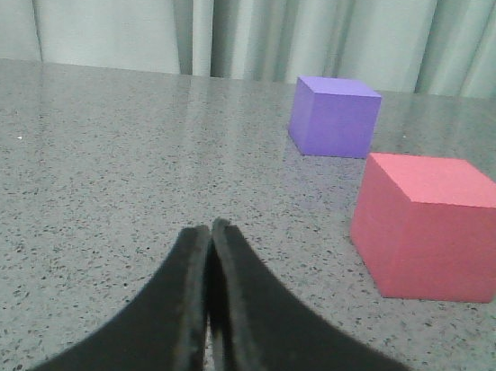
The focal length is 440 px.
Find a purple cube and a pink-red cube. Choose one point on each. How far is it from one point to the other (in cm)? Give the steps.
Purple cube: at (335, 110), depth ≈ 38.7 cm
Pink-red cube: at (422, 232), depth ≈ 21.9 cm
Gap across the image ≈ 7.6 cm
Depth gap = 38.7 - 21.9 = 16.8 cm
Straight-line distance = √(gap across the image² + depth gap²) = √(7.6² + 16.8²) = 18.4 cm
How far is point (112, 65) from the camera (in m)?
0.636
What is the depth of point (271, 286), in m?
0.086
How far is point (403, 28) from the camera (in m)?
0.629
